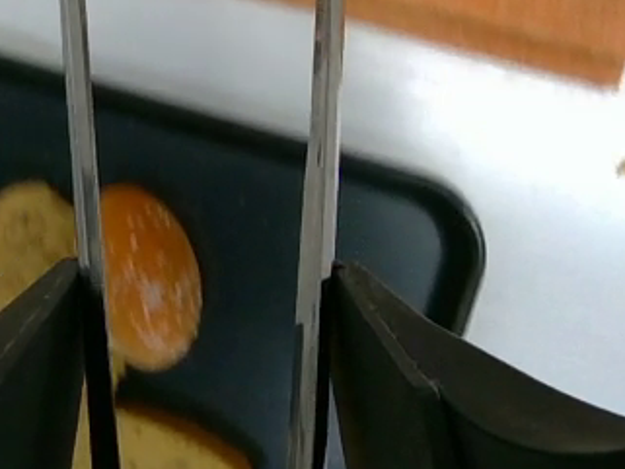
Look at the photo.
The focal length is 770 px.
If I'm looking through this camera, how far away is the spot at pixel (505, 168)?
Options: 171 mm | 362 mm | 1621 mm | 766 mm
362 mm
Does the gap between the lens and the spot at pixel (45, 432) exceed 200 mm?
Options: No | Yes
No
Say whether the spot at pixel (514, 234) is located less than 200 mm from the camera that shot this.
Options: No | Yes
No
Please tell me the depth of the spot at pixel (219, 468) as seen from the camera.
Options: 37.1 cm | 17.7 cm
37.1 cm
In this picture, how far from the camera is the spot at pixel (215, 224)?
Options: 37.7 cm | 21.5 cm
37.7 cm
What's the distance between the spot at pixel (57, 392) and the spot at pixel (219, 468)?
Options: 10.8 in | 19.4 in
10.8 in
